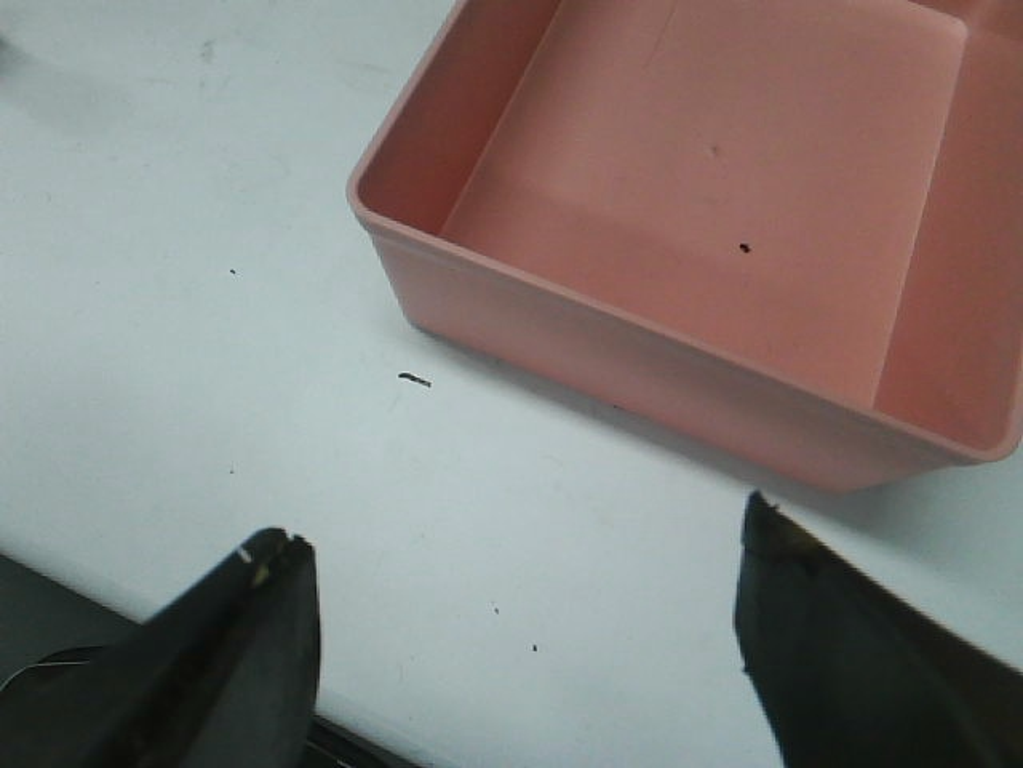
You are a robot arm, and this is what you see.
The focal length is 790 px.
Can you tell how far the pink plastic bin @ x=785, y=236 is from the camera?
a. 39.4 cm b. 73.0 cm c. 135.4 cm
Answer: a
